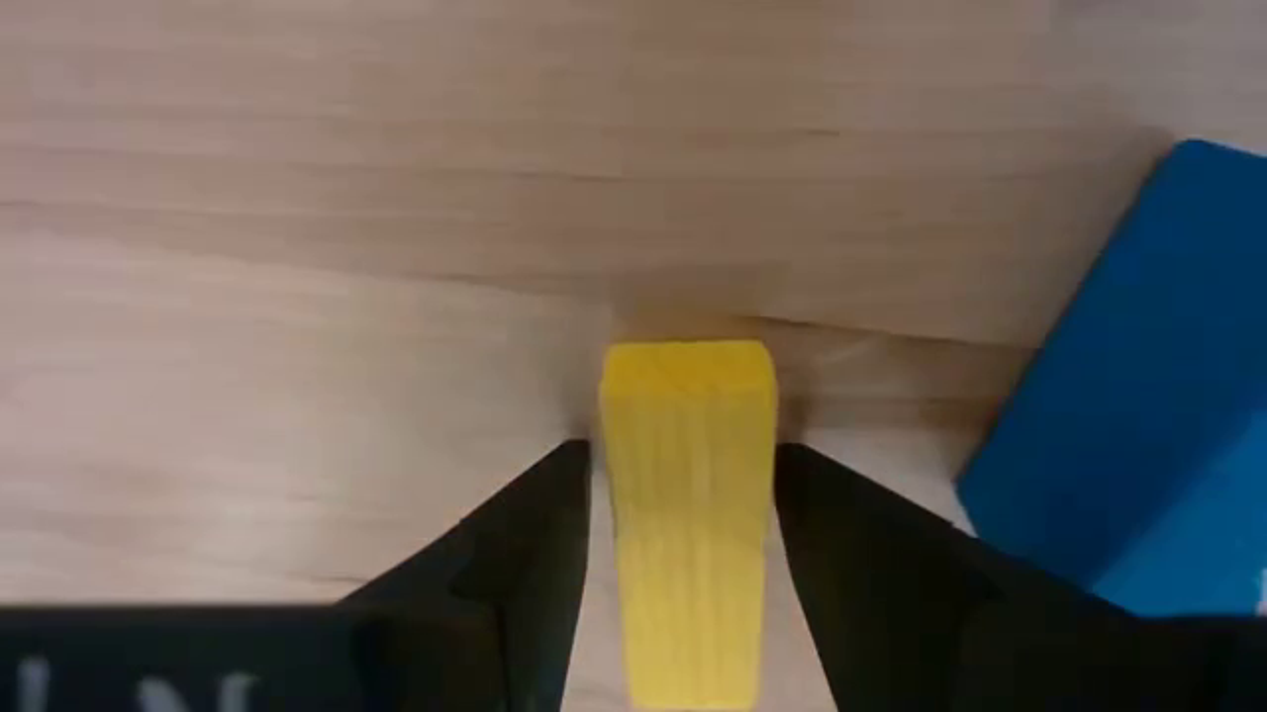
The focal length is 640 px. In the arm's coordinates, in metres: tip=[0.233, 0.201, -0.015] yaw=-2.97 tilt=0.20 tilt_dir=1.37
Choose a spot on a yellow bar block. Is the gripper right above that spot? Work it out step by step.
Yellow bar block: at (685, 519)
Going straight down, the gripper lands at: (696, 467)
Error right in the image ≈ -0.002 m
Error up in the image ≈ 0.002 m
Image right, in the arm's axes = (cos(yaw), sin(yaw)) = (cos(-2.97), sin(-2.97)) = (-0.985, -0.171)
Image up, in the arm's axes = (-sin(yaw), cos(yaw)) = (0.171, -0.985)
Move = error right * image right + error up * image up = -0.002 * (-0.985, -0.171) + 0.002 * (0.171, -0.985) = (0.002, -0.002) m
Goal = tip + move = (0.233, 0.201) + (0.002, -0.002) = (0.235, 0.199) m
Length of the move = sqrt(0.002^2 + (-0.002)^2) = 0.003 m
Lined up (within 0.02 m)? 0.003 < 0.02, so yes
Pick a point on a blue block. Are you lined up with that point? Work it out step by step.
Blue block: at (1137, 428)
Going straight down, the gripper lands at: (696, 467)
Error right in the image ≈ 0.053 m
Error up in the image ≈ 0.024 m
Image right, in the arm's axes = (cos(yaw), sin(yaw)) = (cos(-2.97), sin(-2.97)) = (-0.985, -0.171)
Image up, in the arm's axes = (-sin(yaw), cos(yaw)) = (0.171, -0.985)
Move = error right * image right + error up * image up = 0.053 * (-0.985, -0.171) + 0.024 * (0.171, -0.985) = (-0.048, -0.033) m
Goal = tip + move = (0.233, 0.201) + (-0.048, -0.033) = (0.185, 0.168) m
Length of the move = sqrt((-0.048)^2 + (-0.033)^2) = 0.058 m
Lined up (within 0.02 m)? 0.058 >= 0.02, so no
